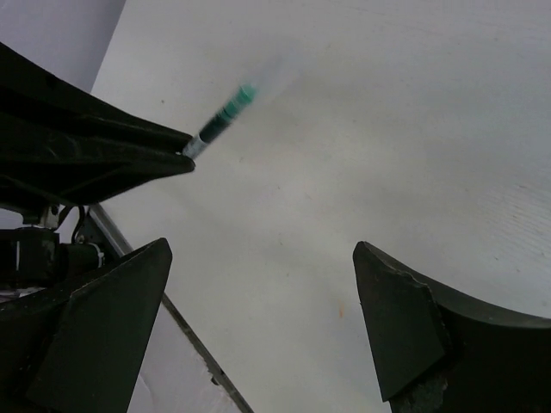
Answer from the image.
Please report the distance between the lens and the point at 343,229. Measured from the camera, the point at 343,229 is 11.9 in away.
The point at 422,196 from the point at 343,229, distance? The real-world distance between the point at 422,196 and the point at 343,229 is approximately 2.8 in.
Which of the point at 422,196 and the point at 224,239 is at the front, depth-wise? In the depth comparison of the point at 422,196 and the point at 224,239, the closer one is the point at 422,196.
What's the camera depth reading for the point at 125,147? The point at 125,147 lies at roughly 7.3 in from the camera.
